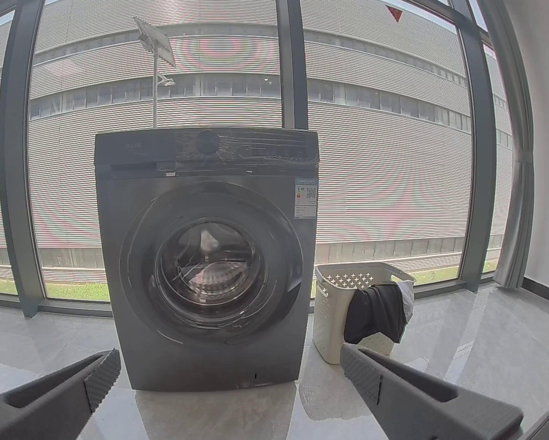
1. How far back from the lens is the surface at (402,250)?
143.7 cm.
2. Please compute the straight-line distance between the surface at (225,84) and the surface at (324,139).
56.4 cm.
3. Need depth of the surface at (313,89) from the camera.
114.2 cm.
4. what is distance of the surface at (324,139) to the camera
120.0 cm.
